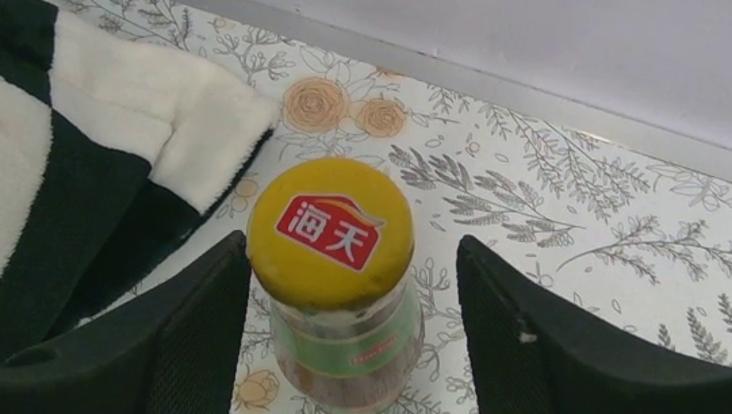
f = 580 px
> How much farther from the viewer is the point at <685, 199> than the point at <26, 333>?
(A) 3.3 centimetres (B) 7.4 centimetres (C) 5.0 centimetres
B
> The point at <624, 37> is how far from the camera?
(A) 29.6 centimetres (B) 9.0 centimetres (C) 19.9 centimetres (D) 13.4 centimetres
A
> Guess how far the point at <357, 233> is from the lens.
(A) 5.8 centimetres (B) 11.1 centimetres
B
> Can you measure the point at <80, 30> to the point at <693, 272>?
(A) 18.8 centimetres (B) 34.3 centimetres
B
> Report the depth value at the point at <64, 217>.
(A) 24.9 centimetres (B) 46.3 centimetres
A
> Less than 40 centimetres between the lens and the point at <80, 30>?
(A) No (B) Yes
B
